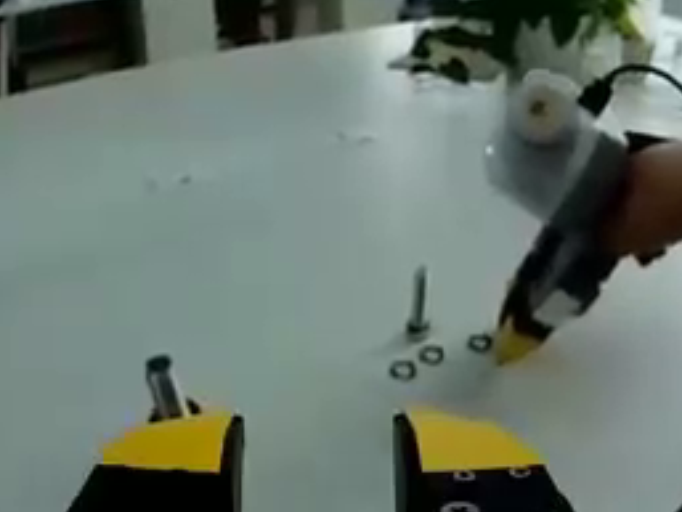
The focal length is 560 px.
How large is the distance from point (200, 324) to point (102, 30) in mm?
4812

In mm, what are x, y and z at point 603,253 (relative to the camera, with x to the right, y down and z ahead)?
(157, 3, 311)

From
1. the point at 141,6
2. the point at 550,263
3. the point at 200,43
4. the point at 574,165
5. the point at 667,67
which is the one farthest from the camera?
the point at 200,43

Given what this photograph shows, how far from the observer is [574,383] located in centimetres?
37.8

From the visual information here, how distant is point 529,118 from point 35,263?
0.470 metres

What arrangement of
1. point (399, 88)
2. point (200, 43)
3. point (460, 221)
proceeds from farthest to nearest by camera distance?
1. point (200, 43)
2. point (399, 88)
3. point (460, 221)

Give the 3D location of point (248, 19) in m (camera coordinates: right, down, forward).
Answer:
(-0.709, -1.799, 4.004)

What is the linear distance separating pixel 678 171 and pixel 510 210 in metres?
0.314

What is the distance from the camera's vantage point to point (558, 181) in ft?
0.961

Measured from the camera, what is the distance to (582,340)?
0.413 meters

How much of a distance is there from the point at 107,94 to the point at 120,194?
43.3cm

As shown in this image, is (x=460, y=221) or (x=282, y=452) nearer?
(x=282, y=452)

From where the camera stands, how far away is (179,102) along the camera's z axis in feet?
2.936

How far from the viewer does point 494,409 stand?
14.37 inches

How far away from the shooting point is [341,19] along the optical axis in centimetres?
320.1

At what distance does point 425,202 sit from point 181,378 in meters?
0.327

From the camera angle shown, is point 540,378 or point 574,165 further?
point 540,378

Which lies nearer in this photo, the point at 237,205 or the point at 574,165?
the point at 574,165

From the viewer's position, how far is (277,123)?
804mm

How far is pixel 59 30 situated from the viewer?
420.9 centimetres

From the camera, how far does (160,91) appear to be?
95.2 cm

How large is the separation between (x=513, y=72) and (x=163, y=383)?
0.895 metres

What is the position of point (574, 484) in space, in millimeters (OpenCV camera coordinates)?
(143, 145, 307)
